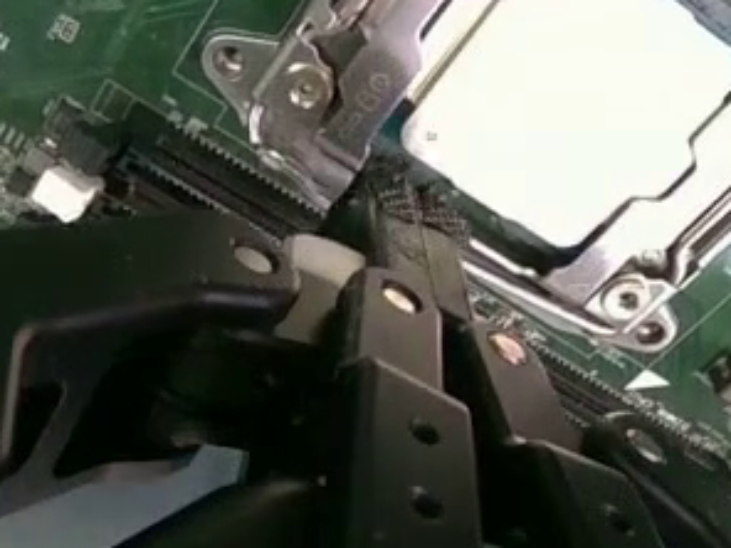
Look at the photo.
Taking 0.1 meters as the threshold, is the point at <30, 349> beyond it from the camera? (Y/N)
N
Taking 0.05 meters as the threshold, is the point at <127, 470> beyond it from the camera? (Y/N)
Y
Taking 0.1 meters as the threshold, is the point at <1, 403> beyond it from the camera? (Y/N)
N
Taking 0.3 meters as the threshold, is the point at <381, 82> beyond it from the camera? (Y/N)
N
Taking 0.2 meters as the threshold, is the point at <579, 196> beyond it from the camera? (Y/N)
N
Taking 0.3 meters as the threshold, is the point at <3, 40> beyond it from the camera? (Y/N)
N
